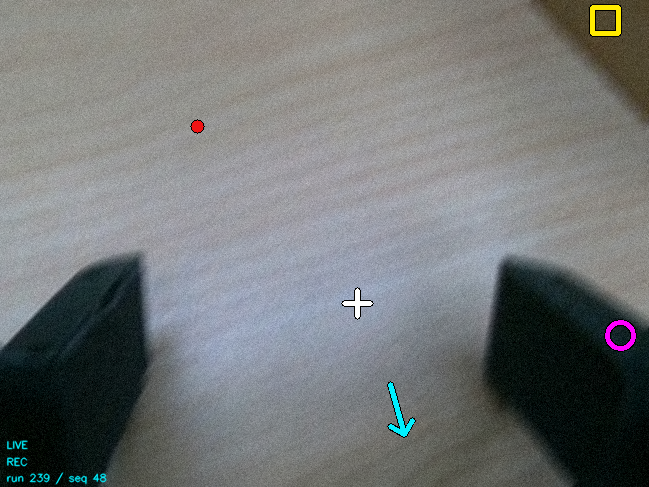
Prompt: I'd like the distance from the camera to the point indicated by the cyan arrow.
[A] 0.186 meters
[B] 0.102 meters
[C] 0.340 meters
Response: [B] 0.102 meters

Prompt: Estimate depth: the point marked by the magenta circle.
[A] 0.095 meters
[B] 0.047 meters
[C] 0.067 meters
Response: [C] 0.067 meters

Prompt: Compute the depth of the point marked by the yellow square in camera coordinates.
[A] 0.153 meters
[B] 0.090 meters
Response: [A] 0.153 meters

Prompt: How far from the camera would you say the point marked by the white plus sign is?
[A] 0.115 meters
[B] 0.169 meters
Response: [A] 0.115 meters

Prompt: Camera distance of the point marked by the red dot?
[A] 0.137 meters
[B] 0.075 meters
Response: [A] 0.137 meters

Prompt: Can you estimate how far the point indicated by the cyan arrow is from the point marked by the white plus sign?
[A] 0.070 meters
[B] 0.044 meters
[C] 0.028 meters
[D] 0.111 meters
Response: [C] 0.028 meters

